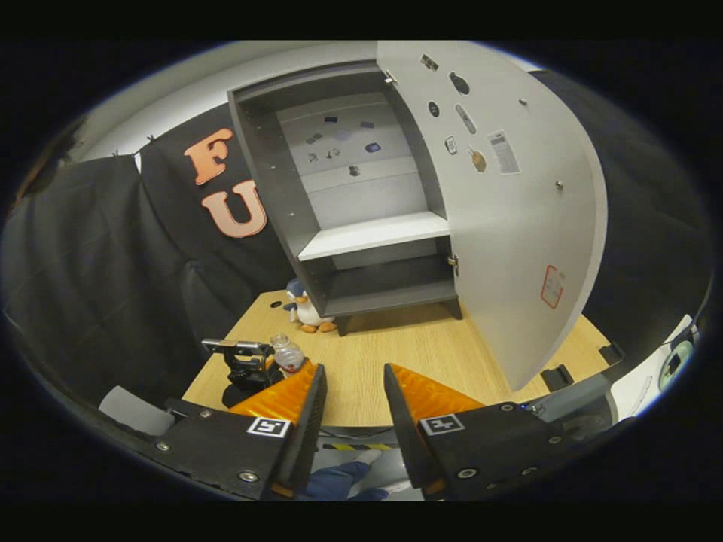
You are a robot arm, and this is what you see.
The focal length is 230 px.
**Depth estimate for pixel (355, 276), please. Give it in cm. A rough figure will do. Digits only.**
85

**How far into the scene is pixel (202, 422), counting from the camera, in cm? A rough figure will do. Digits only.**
5

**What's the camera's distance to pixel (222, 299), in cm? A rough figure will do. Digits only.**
111

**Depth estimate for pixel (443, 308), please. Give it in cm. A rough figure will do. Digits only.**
72

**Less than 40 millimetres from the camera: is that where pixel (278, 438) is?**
no

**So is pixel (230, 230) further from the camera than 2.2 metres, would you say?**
no

